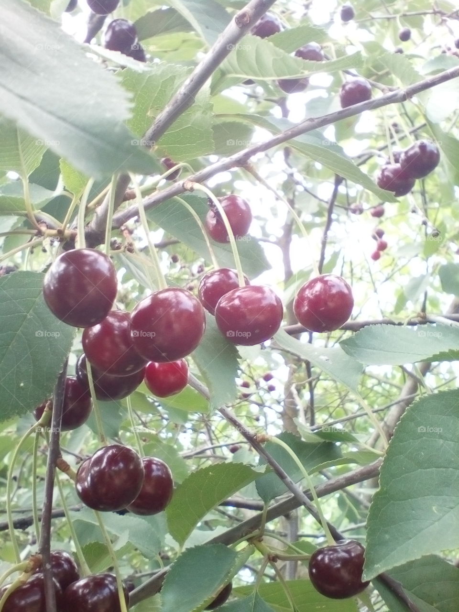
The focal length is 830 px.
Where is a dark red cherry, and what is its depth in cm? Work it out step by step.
Pixel: (81, 287)
Edges: (70, 324), (91, 248)
Span in pixels = sqrt((91 - 70)^2 + (324 - 248)^2) = 79 px
True span ≈ 2.0 cm
Depth = focal length * true span / span in pixels = 830 * 2.0 / 79 = 21.0 cm
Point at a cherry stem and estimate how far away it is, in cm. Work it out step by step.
Pixel: (147, 235)
Edges: (131, 174), (162, 288)
Span in pixels = sqrt((162 - 131)^2 + (288 - 174)^2) = 118 px
True span ≈ 3.2 cm
Depth = focal length * true span / span in pixels = 830 * 3.2 / 118 = 22.5 cm
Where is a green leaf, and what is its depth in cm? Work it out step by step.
Pixel: (203, 495)
Edges: (168, 524), (243, 464)
Span in pixels = sqrt((243 - 168)^2 + (524 - 464)^2) = 96 px
True span ≈ 3.1 cm
Depth = focal length * true span / span in pixels = 830 * 3.1 / 96 = 26.8 cm
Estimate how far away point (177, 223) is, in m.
0.283
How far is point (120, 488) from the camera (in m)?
0.237
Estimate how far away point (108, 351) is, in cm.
22.5
